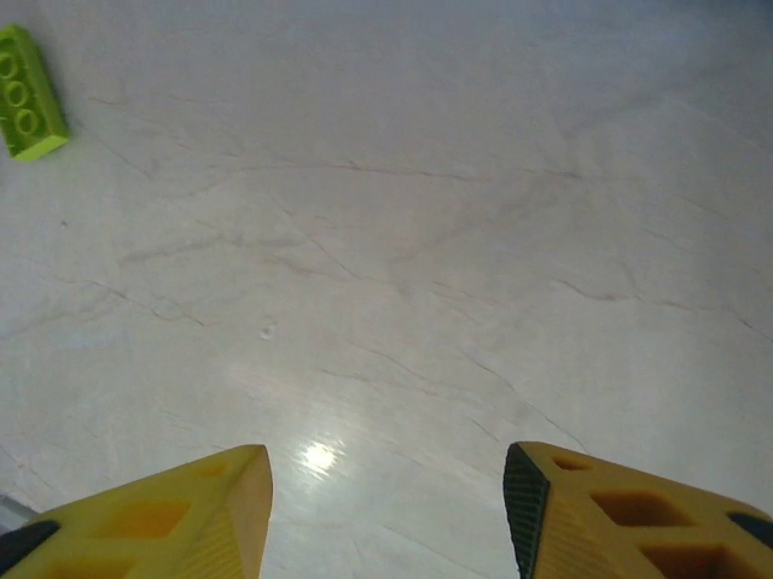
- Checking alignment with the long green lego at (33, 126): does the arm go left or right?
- Left, I think.
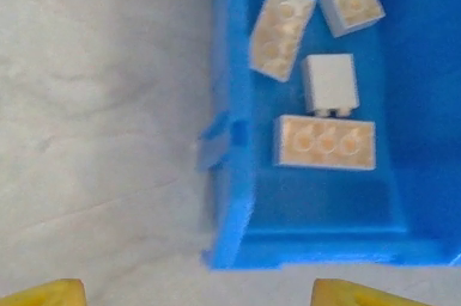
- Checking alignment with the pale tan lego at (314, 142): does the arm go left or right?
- Right, I think.
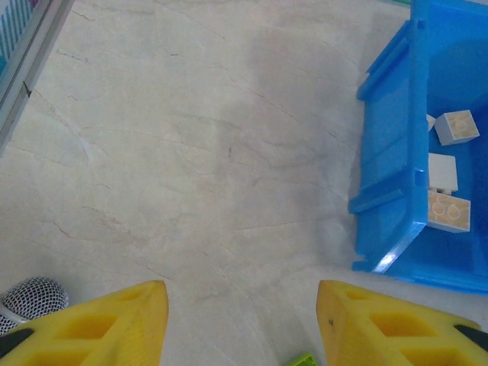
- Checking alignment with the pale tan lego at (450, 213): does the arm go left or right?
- Right, I think.
